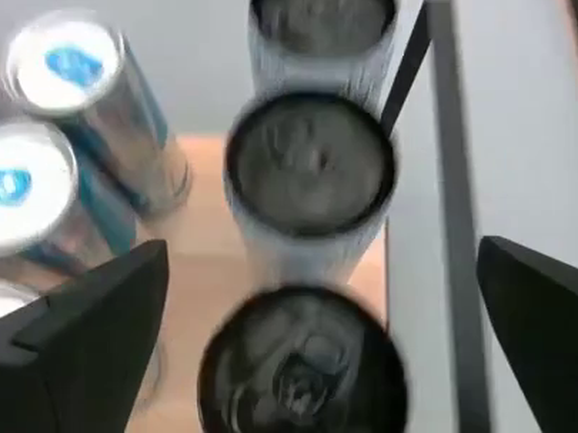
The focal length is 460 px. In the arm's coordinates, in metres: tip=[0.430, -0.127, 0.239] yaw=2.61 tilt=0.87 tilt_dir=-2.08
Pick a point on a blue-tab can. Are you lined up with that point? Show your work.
Blue-tab can: pixel (30, 205)
Where the gripper would land if it went straight down: (306, 286)
Gap right in the image ≈ -0.099 m
Gap up in the image ≈ 0.036 m
Image right, in the arm's axes = (cos(yaw), sin(yaw)) = (cos(2.61), sin(2.61)) = (-0.862, 0.507)
Image up, in the arm's axes = (-sin(yaw), cos(yaw)) = (-0.507, -0.862)
Move = gap right × image right + gap up × image up = -0.099 × (-0.862, 0.507) + 0.036 × (-0.507, -0.862) = (0.067, -0.081) m
New position = tip + move = (0.430, -0.127) + (0.067, -0.081) = (0.497, -0.208) m
Length of the move = √(0.067² + (-0.081)²) = 0.105 m
Lined up (within 0.02 m)? 0.105 ≥ 0.02, so no
